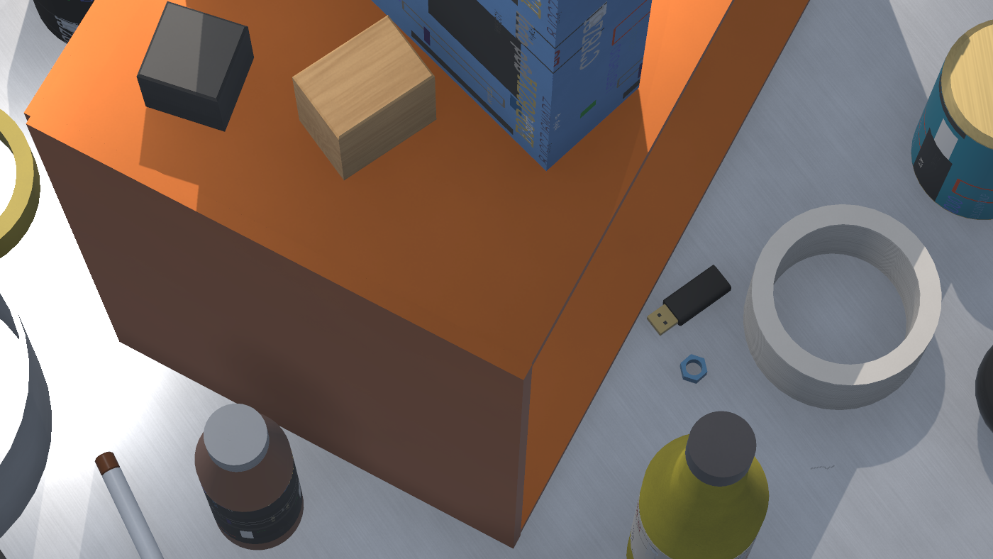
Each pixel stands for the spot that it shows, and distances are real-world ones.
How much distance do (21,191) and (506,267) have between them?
41.3cm

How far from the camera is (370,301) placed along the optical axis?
113.5 centimetres

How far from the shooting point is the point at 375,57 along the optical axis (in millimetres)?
1115

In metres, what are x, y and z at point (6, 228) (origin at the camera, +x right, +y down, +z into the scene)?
(-0.259, -0.027, 1.455)

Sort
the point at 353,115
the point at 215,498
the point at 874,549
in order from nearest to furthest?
the point at 353,115 → the point at 215,498 → the point at 874,549

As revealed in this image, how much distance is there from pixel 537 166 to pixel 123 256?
23.3cm

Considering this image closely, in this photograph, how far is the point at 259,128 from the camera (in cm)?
115.8

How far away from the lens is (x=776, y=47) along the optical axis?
1.507 meters

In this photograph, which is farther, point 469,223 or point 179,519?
point 179,519

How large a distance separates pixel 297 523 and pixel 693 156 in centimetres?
29.1

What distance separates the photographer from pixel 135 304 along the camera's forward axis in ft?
4.465

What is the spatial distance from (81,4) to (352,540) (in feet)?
1.030

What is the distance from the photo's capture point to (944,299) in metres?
1.472

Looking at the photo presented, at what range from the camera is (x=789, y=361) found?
1410mm

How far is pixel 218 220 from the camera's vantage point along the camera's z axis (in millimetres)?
1145

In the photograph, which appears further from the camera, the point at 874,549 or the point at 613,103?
the point at 874,549

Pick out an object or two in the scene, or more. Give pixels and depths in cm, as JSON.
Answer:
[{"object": "bottle", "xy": [249, 477], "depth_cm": 131.3}, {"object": "nut", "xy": [694, 360], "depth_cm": 145.6}]

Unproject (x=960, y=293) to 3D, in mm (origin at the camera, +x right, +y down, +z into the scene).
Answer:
(248, 7, 1473)
